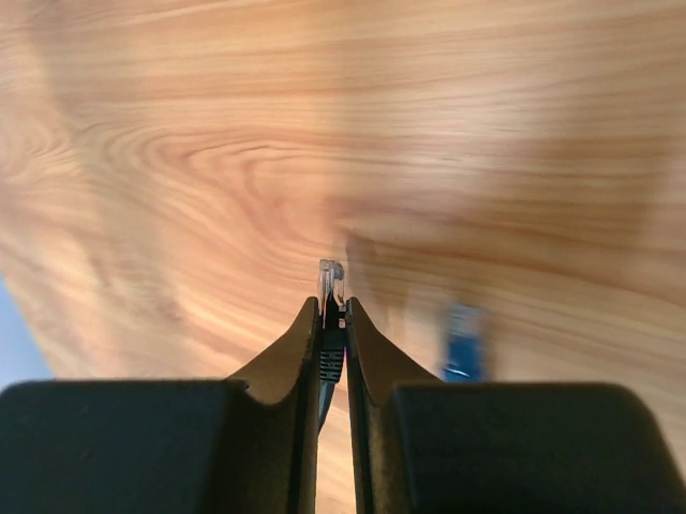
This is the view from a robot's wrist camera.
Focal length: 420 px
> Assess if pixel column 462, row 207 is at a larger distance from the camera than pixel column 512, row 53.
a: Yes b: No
a
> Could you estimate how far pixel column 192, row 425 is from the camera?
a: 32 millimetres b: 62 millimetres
a
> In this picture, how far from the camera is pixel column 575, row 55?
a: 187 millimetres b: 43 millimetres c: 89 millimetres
c
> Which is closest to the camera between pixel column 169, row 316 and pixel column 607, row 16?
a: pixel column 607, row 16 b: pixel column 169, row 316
a
